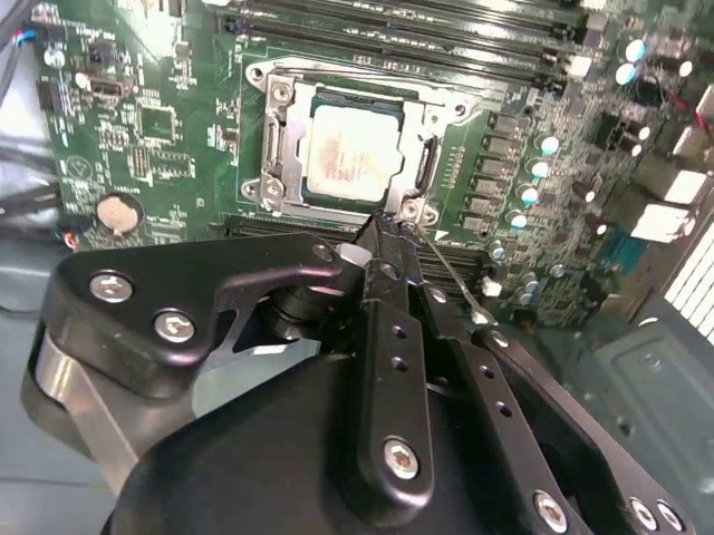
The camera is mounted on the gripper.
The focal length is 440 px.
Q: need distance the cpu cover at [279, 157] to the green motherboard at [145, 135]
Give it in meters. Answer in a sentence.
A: A string stretched from the cpu cover at [279, 157] to the green motherboard at [145, 135] would measure 0.065 m.
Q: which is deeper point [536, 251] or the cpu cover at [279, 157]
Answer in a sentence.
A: Measured from the camera, the farther of point [536, 251] and the cpu cover at [279, 157] is point [536, 251].
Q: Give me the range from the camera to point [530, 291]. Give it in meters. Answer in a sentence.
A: Point [530, 291] has a depth from the camera of 0.254 m.
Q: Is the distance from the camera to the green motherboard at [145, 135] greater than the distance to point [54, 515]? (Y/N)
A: Y
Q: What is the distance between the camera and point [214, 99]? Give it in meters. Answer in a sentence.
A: The distance between the camera and point [214, 99] comes out to 0.202 m.
